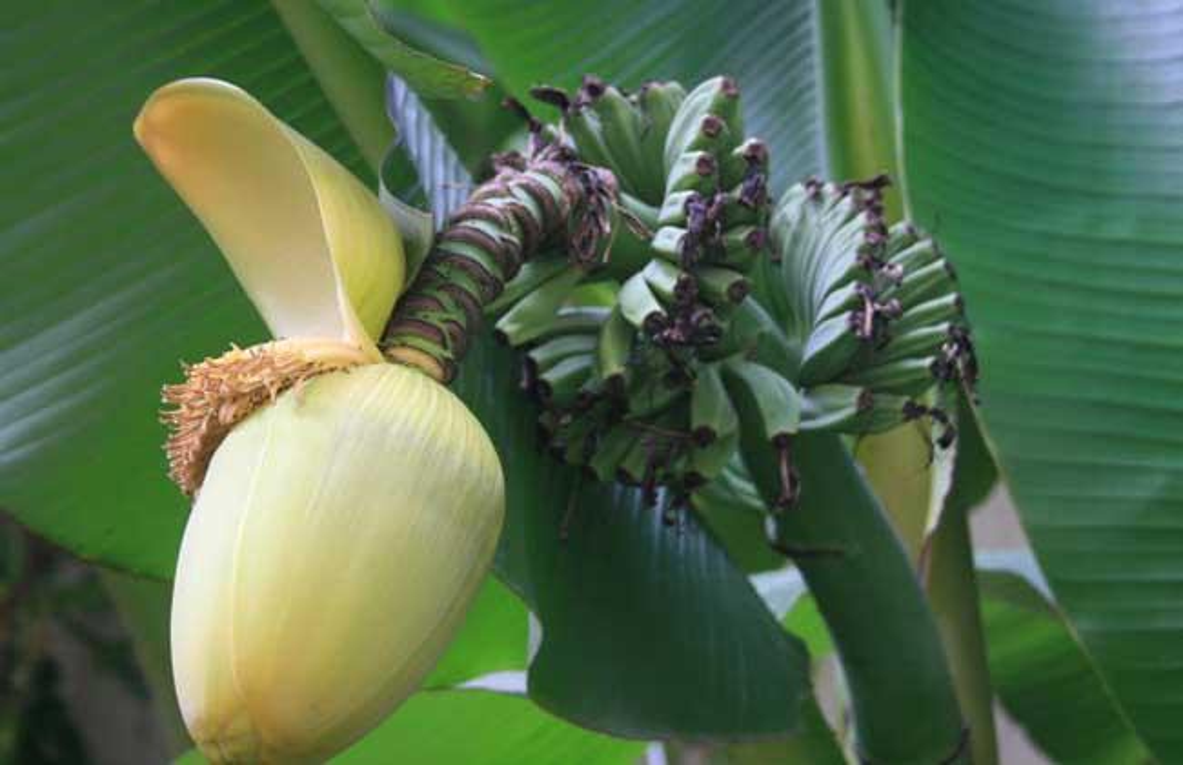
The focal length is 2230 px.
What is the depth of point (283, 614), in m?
0.697
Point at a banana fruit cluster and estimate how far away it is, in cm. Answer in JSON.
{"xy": [705, 314], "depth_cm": 91.8}
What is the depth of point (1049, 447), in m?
1.121
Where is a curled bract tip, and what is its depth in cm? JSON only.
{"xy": [275, 210], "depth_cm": 80.3}
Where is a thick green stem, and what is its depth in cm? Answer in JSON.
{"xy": [481, 259], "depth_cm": 83.9}
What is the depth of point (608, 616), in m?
1.038
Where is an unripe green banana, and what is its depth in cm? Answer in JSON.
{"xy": [767, 427], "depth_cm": 96.1}
